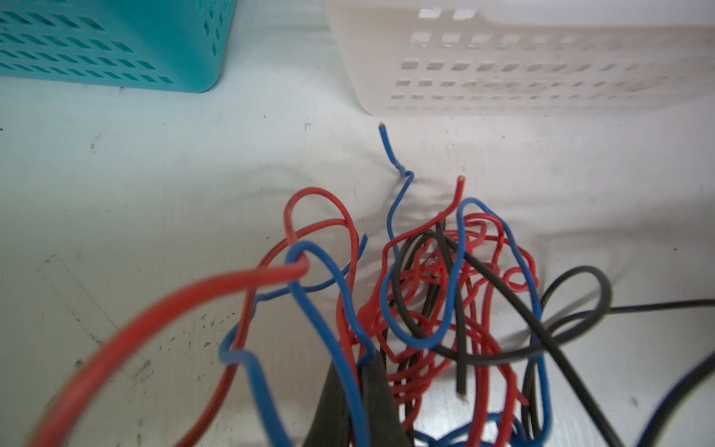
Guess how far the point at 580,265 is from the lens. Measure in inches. 6 in.
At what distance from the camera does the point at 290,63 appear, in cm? 17 cm.
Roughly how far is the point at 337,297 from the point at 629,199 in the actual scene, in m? 0.19 m.
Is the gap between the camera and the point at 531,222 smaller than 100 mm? No.
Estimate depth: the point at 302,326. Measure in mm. 139 mm.
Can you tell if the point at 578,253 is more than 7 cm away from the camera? Yes.
